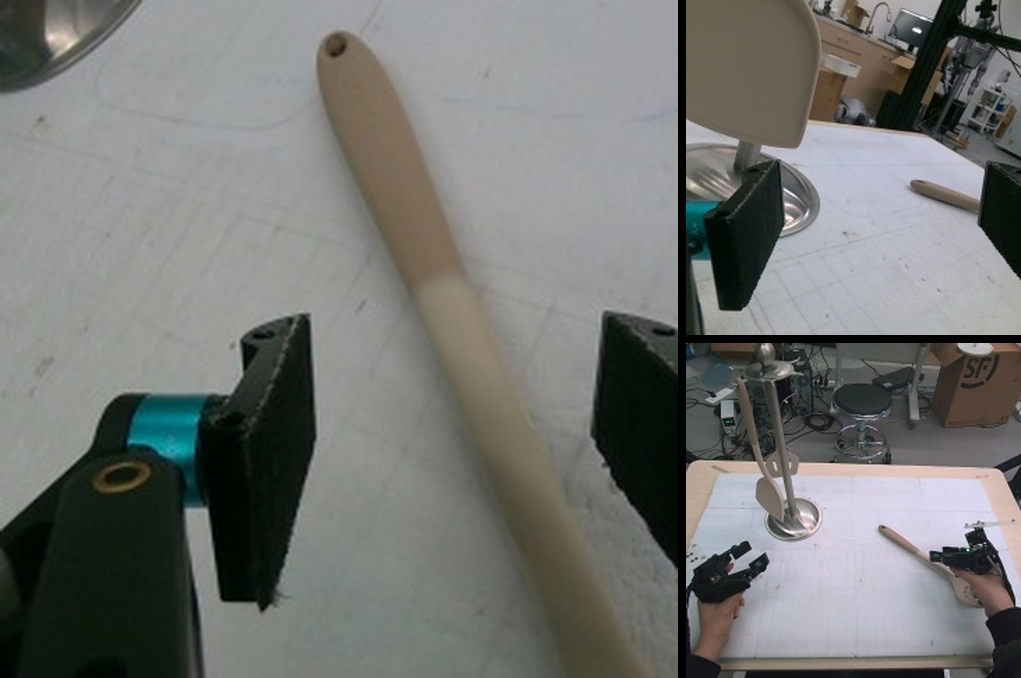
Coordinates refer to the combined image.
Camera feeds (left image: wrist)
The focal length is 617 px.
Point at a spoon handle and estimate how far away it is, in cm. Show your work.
Pixel: (459, 321)
Edges: (443, 376), (501, 351)
Span in pixels = √((501 - 443)² + (376 - 351)²) = 63 px
Actual span ≈ 1.6 cm
Distance from the camera = focal length × actual span / span in pixels = 617 × 1.6 / 63 = 15.7 cm
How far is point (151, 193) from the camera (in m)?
0.24
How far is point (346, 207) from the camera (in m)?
0.20
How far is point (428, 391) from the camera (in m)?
0.16
